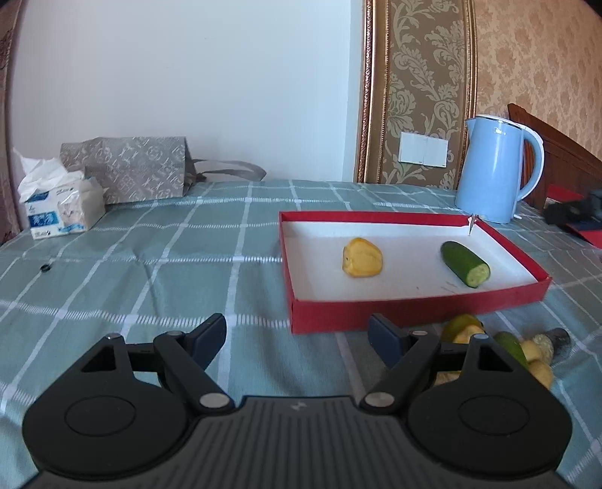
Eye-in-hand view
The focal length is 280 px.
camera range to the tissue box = 32.6cm.
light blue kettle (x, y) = (495, 169)
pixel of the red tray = (414, 314)
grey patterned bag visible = True.
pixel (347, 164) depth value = 78.5cm.
